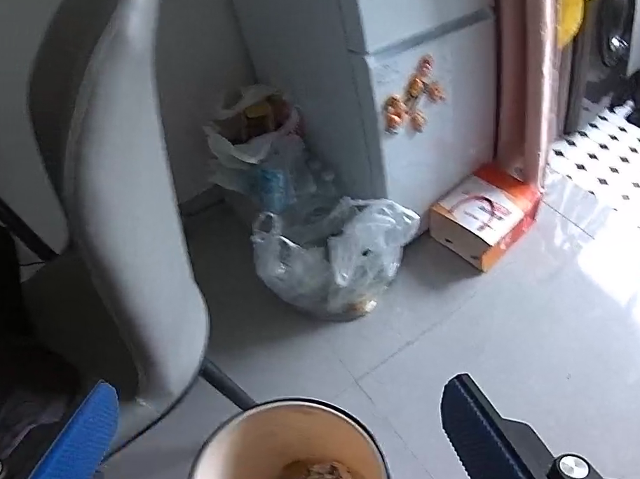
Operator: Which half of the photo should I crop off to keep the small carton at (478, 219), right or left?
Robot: Left.
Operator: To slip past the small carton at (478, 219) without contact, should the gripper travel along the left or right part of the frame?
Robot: Left.
